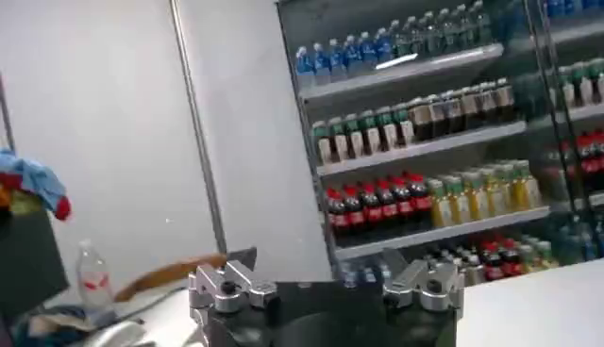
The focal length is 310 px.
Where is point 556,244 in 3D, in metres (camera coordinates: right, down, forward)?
(1.045, 0.278, 1.274)

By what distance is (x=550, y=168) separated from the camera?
3.995 feet

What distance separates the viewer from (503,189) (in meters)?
1.278

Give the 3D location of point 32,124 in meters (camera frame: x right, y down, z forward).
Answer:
(-1.737, -0.338, 1.984)

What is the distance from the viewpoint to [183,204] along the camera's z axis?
192.3 cm

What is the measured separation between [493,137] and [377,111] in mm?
486

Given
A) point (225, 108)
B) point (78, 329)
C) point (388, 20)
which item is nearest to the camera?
point (78, 329)

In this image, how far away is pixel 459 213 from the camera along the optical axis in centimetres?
128.0

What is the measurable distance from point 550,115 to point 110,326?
1594mm

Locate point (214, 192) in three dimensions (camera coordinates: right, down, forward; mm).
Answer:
(-540, 94, 1906)

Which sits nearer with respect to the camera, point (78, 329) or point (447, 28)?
point (78, 329)

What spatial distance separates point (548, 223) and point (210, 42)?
2.004 metres

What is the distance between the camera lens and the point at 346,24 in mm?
1488

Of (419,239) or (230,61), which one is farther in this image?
(230,61)

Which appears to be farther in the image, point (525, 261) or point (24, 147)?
point (24, 147)

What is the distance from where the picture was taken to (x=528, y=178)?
1.281m

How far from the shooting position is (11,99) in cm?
199.4

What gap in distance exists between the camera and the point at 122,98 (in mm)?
1950

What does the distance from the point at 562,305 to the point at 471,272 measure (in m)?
0.883

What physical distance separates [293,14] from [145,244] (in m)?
1.588

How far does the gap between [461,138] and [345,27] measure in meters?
0.741

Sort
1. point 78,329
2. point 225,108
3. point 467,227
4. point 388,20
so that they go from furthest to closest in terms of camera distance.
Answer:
point 225,108
point 388,20
point 467,227
point 78,329

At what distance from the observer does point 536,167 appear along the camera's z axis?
128.3 centimetres
